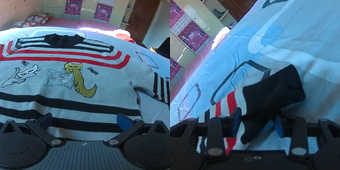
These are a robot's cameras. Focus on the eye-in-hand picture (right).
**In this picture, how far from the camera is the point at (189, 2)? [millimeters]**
about 2044mm

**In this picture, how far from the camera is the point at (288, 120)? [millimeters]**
about 97mm

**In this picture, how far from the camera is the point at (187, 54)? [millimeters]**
about 2414mm

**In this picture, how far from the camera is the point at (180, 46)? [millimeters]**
about 2295mm

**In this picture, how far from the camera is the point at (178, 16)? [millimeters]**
about 2047mm

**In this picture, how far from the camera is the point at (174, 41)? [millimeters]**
about 2199mm

